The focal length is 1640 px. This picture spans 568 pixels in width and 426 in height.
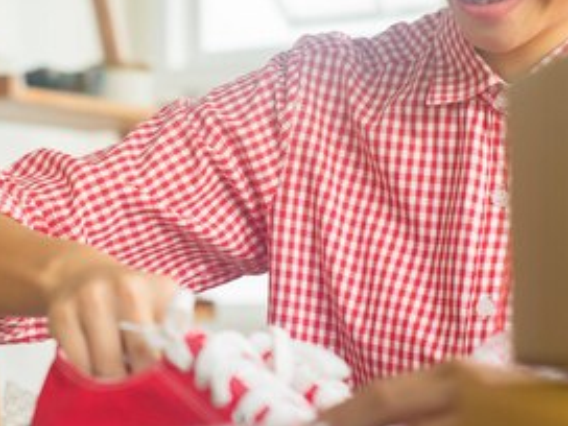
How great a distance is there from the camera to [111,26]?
392 cm

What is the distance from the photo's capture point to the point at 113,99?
3.76 metres

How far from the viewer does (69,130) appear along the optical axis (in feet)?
13.2

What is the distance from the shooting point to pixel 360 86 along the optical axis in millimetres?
1520

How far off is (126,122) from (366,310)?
8.06 ft

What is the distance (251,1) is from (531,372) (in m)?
3.37

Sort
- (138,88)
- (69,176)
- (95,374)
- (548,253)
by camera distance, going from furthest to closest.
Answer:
(138,88)
(69,176)
(95,374)
(548,253)

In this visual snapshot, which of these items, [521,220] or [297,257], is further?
[297,257]

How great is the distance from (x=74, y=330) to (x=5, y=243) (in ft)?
0.86

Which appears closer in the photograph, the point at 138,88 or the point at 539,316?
the point at 539,316

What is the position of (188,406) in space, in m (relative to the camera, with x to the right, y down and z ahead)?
(-0.05, 0.10, 0.83)

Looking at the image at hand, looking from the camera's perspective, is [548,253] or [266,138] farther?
[266,138]

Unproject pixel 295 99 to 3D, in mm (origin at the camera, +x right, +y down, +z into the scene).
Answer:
(11, -104, 1509)

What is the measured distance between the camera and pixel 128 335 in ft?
2.94

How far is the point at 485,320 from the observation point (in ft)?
4.58

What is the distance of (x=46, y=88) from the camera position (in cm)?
360

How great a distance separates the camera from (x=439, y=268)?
4.73 ft

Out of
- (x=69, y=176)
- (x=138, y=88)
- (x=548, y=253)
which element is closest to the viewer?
(x=548, y=253)

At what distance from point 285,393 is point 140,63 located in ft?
10.2

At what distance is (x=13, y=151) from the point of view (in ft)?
12.9

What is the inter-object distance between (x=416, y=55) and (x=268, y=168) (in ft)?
0.58

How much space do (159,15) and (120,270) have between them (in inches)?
134

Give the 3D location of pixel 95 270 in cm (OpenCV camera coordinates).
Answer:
(-11, 3, 97)
